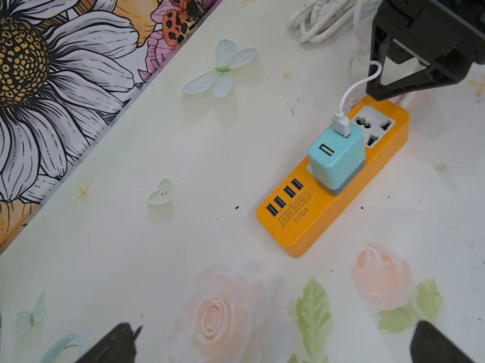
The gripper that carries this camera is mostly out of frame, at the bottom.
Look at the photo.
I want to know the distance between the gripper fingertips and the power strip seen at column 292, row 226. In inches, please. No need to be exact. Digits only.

6

